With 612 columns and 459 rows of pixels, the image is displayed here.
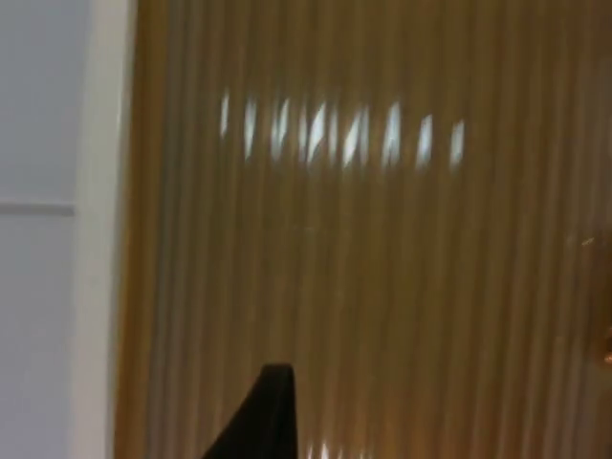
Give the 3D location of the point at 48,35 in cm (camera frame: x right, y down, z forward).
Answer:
(-16.9, -13.2, 38.4)

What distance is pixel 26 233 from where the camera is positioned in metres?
0.40

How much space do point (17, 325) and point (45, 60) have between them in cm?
17.8

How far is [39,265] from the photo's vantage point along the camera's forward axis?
39.8cm

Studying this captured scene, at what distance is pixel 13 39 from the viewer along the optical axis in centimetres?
38.9

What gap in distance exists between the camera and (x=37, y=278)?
1.306 feet

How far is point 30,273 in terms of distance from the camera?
1.311 feet

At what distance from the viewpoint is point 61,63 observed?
1.263ft

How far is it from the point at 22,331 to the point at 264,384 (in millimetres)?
326

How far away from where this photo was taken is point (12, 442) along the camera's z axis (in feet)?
1.34

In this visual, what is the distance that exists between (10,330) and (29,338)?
0.01 metres

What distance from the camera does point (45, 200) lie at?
15.61 inches

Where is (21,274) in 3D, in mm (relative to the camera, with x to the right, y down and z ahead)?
(-195, 24, 401)

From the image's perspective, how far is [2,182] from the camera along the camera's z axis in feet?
1.31

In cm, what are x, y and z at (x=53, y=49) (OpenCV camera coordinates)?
(-16.7, -12.4, 38.5)
